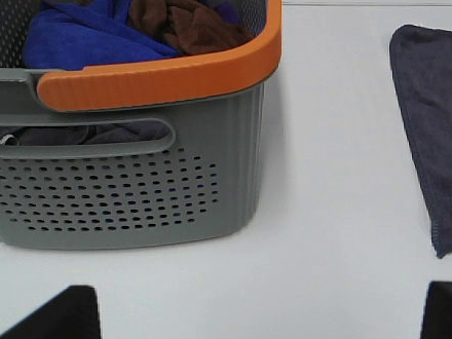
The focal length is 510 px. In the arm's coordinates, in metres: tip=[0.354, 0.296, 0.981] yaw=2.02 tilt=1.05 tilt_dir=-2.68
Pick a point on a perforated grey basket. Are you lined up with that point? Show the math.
Perforated grey basket: pixel (117, 184)
Where the gripper would land if it went straight down: below the image
Error right in the image ≈ -0.100 m
Error up in the image ≈ 0.176 m
Image right, in the arm's axes = (cos(yaw), sin(yaw)) = (cos(2.02), sin(2.02)) = (-0.434, 0.901)
Image up, in the arm's axes = (-sin(yaw), cos(yaw)) = (-0.901, -0.434)
Move = error right * image right + error up * image up = -0.100 * (-0.434, 0.901) + 0.176 * (-0.901, -0.434) = (-0.115, -0.166) m
Target = tip + move = (0.354, 0.296) + (-0.115, -0.166) = (0.239, 0.130) m
Length of the move = sqrt((-0.115)^2 + (-0.166)^2) = 0.202 m
Lined up (within 0.02 m)? 0.202 >= 0.02, so no
